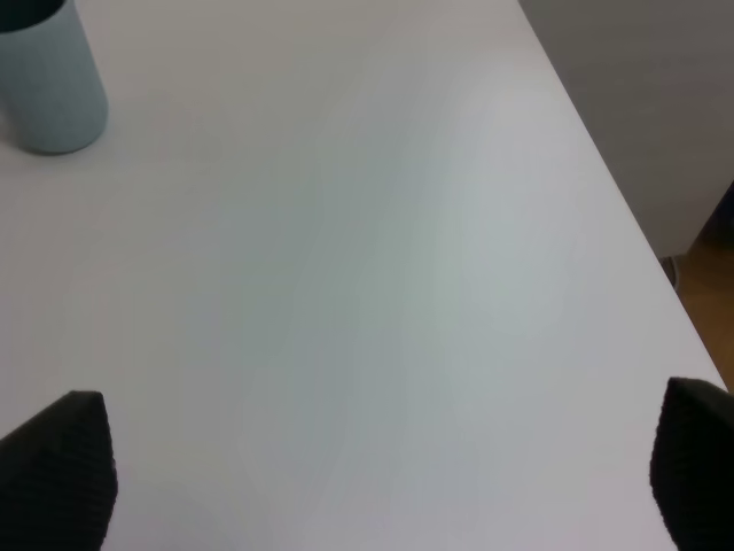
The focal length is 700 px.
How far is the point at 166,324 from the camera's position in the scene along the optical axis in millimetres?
391

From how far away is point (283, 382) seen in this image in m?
0.375

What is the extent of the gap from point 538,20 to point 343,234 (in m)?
0.420

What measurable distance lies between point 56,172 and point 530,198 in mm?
313

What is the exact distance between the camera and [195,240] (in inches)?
16.93

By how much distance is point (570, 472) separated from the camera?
358mm

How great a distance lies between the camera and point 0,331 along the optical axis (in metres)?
0.379

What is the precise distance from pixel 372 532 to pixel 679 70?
710 millimetres

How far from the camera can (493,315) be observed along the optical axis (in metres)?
0.414

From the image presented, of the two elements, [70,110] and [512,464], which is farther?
[70,110]

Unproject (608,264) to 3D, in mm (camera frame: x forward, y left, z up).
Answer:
(447, -152, 7)

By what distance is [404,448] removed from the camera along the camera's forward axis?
358 millimetres

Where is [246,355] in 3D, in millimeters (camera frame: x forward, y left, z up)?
(383, 68, -43)

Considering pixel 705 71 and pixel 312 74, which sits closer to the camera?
pixel 312 74

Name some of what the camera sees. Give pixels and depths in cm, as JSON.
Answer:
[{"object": "teal cup", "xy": [48, 75], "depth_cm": 41.4}]

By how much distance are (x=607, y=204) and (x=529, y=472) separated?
0.691ft

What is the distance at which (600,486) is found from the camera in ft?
1.165

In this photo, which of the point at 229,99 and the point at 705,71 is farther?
the point at 705,71
